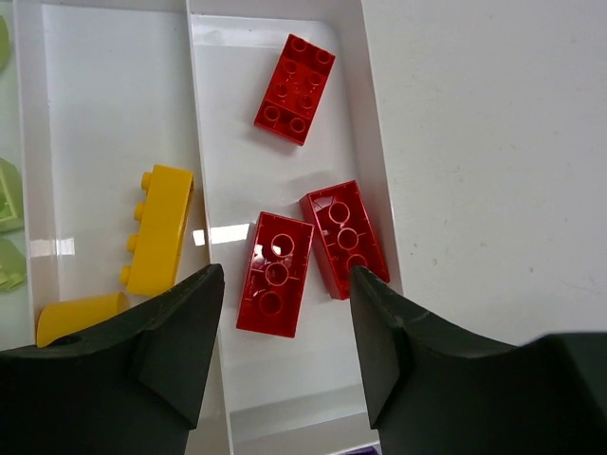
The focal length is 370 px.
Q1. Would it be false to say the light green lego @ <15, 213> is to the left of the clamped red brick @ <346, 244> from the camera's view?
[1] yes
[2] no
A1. 2

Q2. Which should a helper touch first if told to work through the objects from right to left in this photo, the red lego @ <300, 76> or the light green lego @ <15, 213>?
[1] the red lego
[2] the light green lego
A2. 1

